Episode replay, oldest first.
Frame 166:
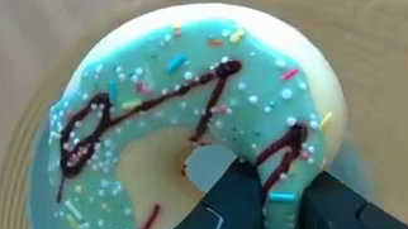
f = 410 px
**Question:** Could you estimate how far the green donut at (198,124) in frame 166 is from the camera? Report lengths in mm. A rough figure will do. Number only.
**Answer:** 94

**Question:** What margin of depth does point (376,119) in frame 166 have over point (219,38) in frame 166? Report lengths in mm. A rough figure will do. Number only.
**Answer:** 84

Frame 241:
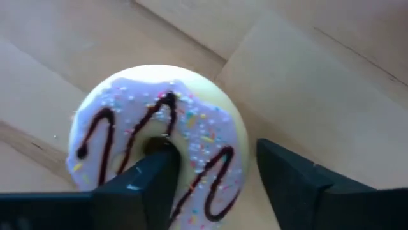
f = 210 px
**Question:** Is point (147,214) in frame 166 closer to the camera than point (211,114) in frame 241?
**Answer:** No.

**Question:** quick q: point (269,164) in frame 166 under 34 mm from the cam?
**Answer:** No.

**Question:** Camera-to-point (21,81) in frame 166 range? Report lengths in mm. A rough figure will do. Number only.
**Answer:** 256

